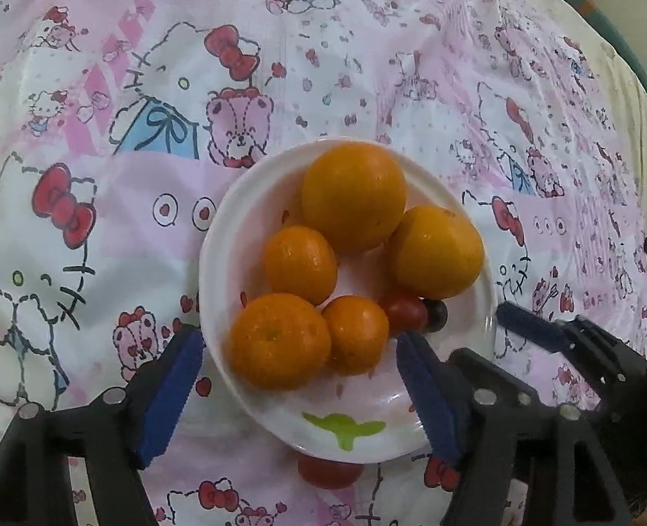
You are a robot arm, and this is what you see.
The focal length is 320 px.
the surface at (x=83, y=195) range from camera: 0.133 m
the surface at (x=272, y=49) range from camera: 0.201 m
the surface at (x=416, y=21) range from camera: 0.269 m
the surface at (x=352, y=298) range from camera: 0.163 m
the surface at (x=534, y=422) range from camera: 0.064 m
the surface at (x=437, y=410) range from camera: 0.081 m
